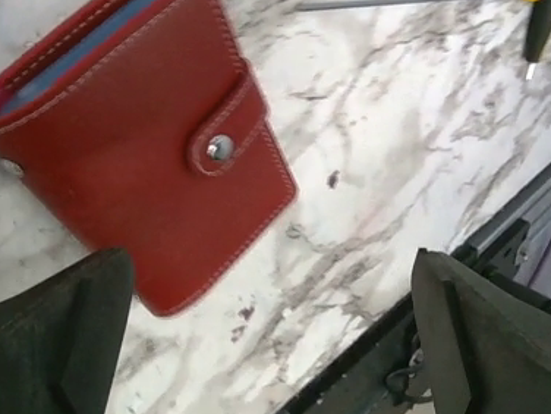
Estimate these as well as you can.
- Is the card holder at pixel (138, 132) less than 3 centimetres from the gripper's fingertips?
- No
